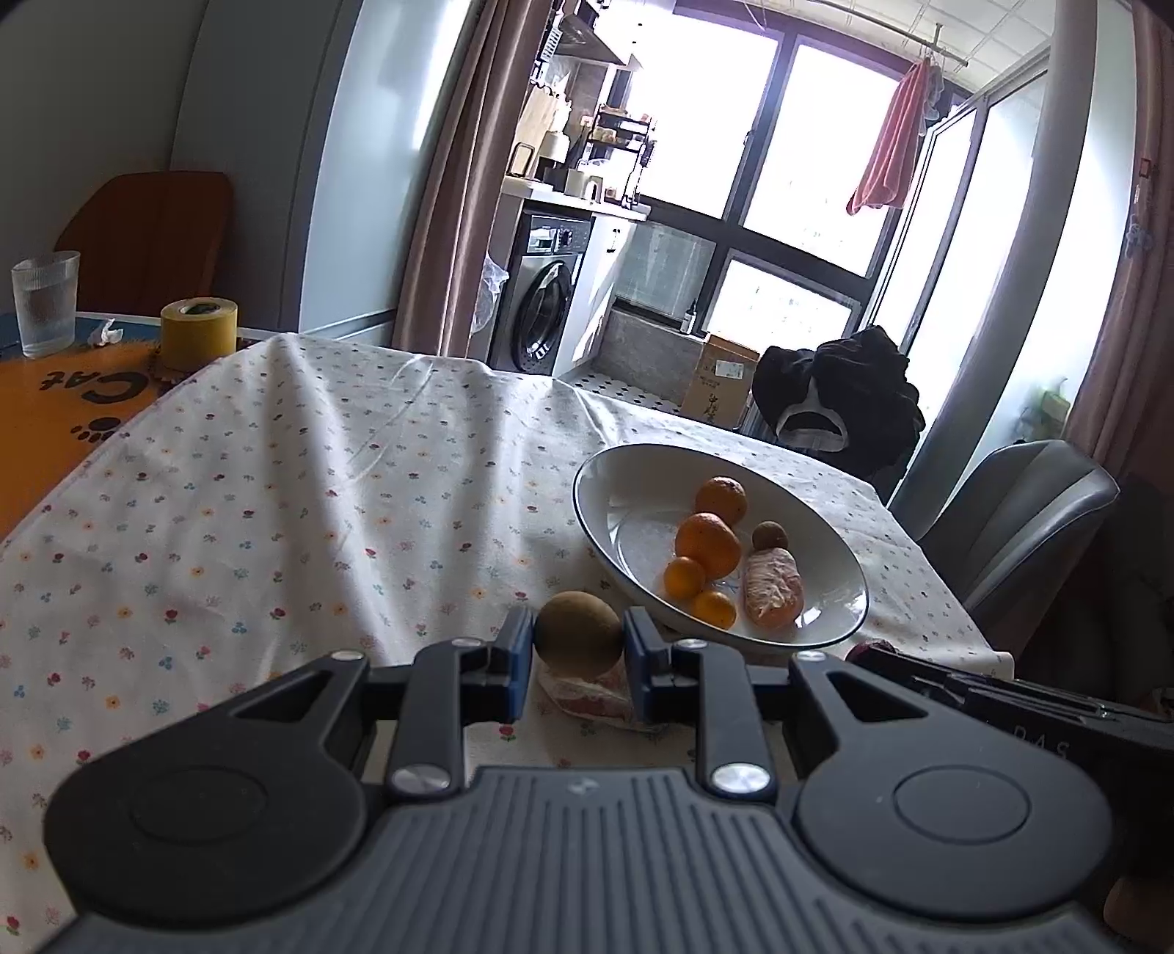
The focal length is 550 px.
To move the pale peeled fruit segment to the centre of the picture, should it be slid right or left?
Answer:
left
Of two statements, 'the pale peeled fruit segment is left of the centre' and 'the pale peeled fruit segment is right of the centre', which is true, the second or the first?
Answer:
the second
